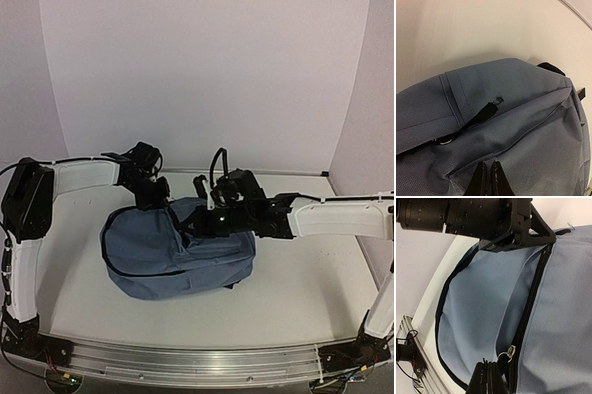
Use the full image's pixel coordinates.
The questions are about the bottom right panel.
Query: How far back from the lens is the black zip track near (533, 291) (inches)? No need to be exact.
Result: From the viewpoint of this photo, the black zip track near (533, 291) is 7 in away.
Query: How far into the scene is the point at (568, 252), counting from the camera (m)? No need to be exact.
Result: The point at (568, 252) appears at a camera distance of 0.16 m.
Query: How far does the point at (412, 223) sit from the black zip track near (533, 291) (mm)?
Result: In the real scene, the black zip track near (533, 291) and the point at (412, 223) are separated by 159 mm, point to point.
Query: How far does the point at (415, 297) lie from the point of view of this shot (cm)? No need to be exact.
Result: The point at (415, 297) appears at a camera distance of 56 cm.
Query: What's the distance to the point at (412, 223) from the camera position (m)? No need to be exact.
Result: The point at (412, 223) is at a depth of 0.11 m.
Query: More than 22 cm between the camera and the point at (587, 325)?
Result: no
